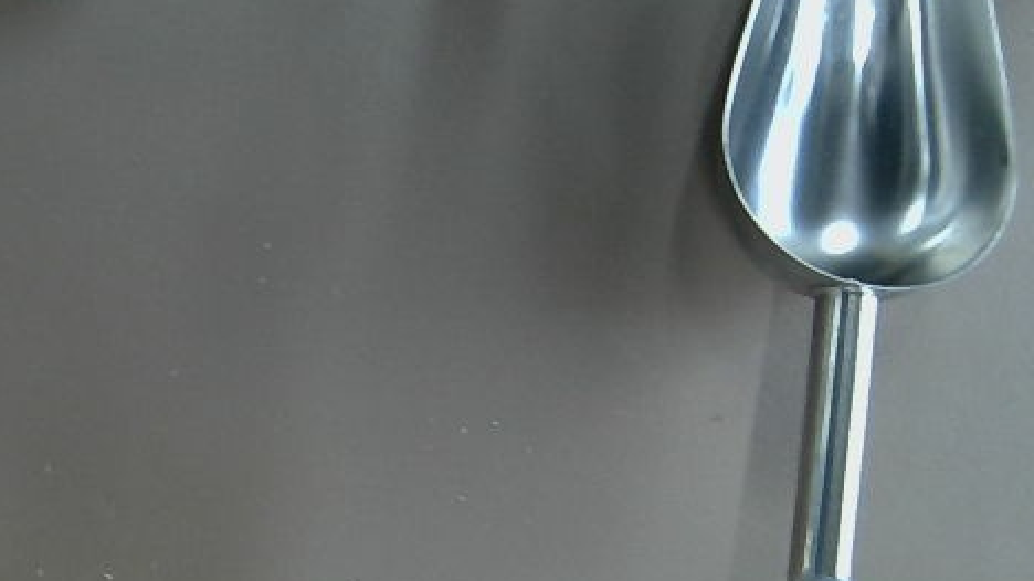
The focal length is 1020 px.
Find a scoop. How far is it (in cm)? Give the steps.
Location: (869, 140)
Opposite edges: (757, 252), (1003, 223)
Apparent size = √((1003 − 757)² + (252 − 223)²) = 248 px
Physical size ≈ 8.1 cm
Depth = focal length × physical size / apparent size = 1020 × 8.1 / 248 = 33.3 cm
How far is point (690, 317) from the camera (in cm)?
36.4
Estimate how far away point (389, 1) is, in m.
0.358
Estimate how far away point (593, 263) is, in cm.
36.2
